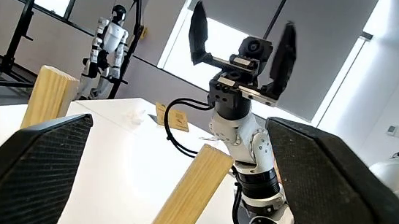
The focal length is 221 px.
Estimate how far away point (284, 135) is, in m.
0.082
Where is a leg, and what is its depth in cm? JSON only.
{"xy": [181, 204], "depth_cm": 15.7}
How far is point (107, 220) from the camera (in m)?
0.401
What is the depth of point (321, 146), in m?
0.063
